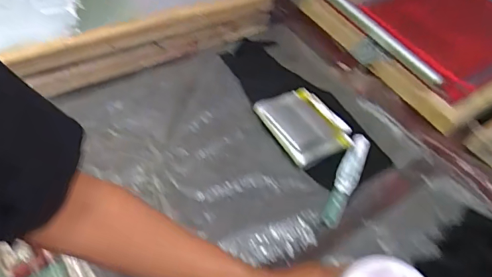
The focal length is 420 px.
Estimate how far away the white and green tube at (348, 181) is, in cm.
75.7
